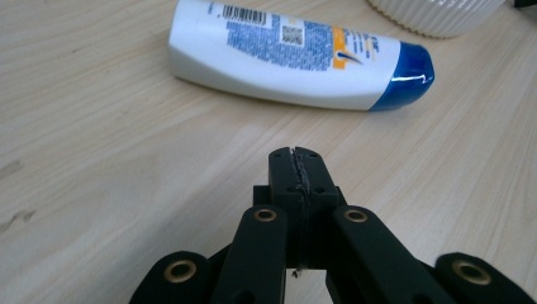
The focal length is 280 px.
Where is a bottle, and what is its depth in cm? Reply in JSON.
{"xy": [248, 52], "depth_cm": 15.0}
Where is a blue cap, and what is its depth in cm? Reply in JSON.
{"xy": [413, 77], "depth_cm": 16.8}
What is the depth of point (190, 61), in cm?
15.4
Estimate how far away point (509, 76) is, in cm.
25.1
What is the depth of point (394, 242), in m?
0.061
